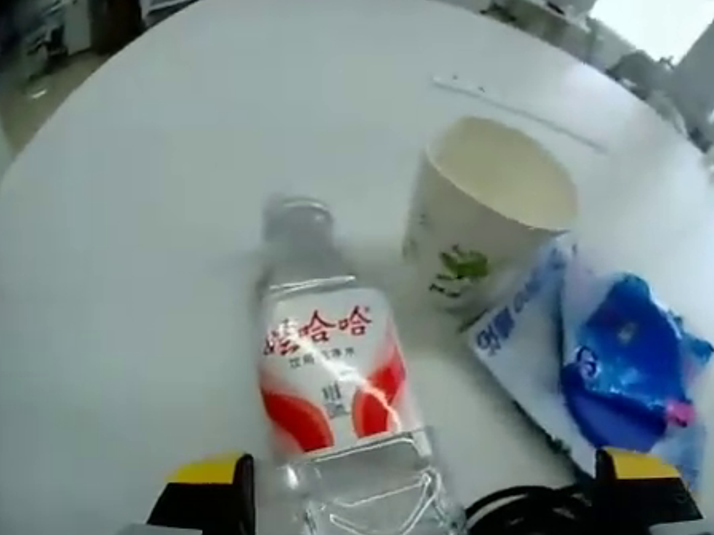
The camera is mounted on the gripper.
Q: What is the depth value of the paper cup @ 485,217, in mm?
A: about 112 mm
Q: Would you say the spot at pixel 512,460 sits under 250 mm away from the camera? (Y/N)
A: Y
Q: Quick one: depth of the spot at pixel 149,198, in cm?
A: about 19.1 cm
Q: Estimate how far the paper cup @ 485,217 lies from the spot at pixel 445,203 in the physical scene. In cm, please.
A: about 1.6 cm
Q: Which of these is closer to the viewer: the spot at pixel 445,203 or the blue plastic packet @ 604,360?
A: the spot at pixel 445,203
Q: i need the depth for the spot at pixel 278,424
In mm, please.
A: about 91 mm
